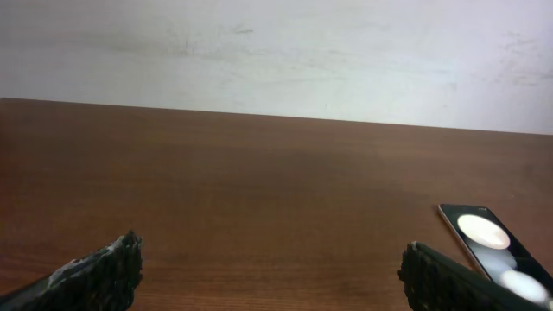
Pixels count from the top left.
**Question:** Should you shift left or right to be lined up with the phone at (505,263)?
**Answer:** right

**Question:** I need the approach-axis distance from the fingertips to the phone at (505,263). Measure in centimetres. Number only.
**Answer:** 15.6

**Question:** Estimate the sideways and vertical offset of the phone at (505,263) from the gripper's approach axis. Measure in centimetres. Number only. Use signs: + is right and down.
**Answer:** [25.6, 17.2]

